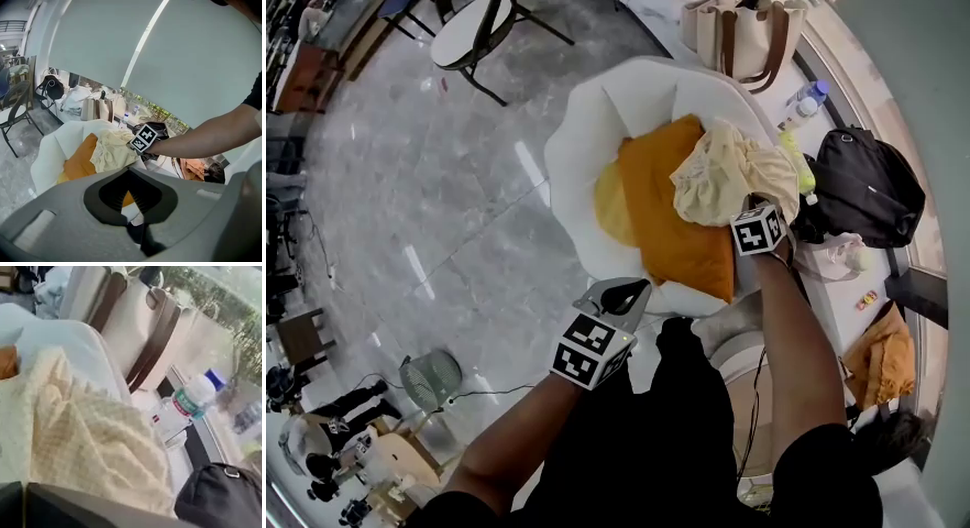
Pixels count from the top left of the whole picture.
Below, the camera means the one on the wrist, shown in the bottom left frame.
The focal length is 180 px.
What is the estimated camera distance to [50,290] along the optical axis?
53.1 centimetres

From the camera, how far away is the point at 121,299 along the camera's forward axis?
42.2cm

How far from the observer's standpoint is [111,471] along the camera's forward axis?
142 mm

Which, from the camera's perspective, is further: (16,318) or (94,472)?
(16,318)

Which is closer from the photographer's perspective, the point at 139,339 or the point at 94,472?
the point at 94,472

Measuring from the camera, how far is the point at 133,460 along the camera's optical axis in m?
0.155

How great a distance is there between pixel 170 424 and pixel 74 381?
0.678 ft

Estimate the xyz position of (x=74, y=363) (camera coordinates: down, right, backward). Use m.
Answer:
(-0.044, -0.070, -0.231)

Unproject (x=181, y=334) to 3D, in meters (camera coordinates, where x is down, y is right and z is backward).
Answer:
(-0.157, 0.138, -0.512)

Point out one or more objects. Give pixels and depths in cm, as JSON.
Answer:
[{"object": "pale yellow garment", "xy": [43, 436], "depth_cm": 13.3}]

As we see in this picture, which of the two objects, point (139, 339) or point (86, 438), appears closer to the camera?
point (86, 438)

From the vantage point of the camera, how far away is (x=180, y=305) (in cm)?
49.4

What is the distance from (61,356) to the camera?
192 mm

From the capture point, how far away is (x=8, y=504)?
72 millimetres

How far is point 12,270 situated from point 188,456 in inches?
88.01

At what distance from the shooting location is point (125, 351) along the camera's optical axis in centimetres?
45.8

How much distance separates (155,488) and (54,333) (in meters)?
0.273

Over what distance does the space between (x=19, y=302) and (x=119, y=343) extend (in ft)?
4.760
